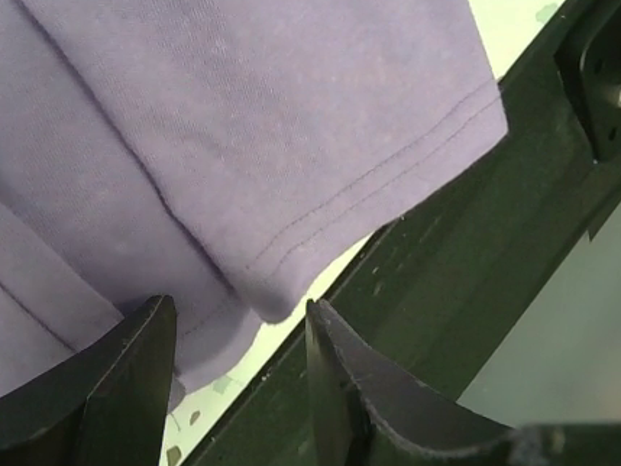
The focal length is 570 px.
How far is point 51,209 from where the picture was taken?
0.399ft

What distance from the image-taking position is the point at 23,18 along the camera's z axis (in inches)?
4.11

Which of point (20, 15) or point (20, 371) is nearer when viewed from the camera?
point (20, 15)

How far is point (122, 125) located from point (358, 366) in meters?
0.07

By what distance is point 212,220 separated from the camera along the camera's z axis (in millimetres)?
147

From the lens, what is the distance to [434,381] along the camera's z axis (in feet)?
0.81

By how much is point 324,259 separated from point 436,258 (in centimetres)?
6.5

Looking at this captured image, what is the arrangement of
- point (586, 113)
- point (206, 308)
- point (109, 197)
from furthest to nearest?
1. point (586, 113)
2. point (206, 308)
3. point (109, 197)

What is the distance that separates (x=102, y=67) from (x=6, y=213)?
0.04 m

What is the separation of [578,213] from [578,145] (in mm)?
38

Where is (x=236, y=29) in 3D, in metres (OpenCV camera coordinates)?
(-0.018, -0.049, 0.133)

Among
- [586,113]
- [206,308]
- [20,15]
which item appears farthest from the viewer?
[586,113]

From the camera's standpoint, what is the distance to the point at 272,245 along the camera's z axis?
15.7 cm

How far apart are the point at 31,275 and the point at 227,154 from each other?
0.06 metres

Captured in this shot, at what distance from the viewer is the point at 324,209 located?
0.540ft

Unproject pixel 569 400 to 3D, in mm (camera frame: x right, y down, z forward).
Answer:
(157, 102, 357)

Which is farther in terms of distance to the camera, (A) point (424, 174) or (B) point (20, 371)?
(A) point (424, 174)

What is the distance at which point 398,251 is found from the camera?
20.3 cm

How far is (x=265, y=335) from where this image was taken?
0.590 feet

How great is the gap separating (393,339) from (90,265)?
4.90 inches

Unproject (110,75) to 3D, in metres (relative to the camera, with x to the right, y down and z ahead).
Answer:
(-0.043, -0.034, 0.118)

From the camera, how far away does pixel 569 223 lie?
27.0 centimetres

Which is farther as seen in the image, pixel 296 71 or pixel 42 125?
pixel 296 71
